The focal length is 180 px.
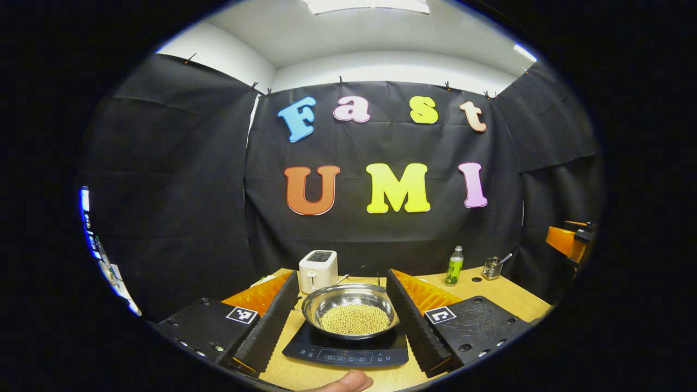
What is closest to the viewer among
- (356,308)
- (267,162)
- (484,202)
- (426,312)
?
(426,312)

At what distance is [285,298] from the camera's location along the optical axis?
0.102 m

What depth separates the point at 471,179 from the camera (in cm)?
79.1

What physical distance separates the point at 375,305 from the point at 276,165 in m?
0.927

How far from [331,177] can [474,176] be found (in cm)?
81.5

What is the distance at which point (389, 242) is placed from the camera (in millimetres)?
838

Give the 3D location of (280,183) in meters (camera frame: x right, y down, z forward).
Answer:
(-0.374, -0.094, 0.930)

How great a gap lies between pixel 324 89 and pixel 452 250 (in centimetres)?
142.6

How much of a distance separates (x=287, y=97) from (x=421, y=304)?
4.587 feet

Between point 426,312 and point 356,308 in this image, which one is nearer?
point 426,312

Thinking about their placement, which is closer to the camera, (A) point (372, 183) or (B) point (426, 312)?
(B) point (426, 312)

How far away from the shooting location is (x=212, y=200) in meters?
0.689

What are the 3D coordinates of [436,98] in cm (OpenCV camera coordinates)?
(62.2, -77.7, 88.7)

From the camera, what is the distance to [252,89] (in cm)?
93.1

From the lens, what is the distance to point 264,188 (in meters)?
0.926

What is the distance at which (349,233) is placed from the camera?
2.843 ft

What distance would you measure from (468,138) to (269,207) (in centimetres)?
128.0

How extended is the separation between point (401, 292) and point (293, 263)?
3.021 ft

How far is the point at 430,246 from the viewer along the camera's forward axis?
80.6 cm

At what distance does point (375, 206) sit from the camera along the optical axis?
2.843 ft

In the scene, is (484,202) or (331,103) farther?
(331,103)

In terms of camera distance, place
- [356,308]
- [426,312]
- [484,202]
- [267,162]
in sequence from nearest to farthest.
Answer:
[426,312]
[356,308]
[484,202]
[267,162]

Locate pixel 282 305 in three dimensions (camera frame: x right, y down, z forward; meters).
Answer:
(-0.044, 0.084, 0.093)
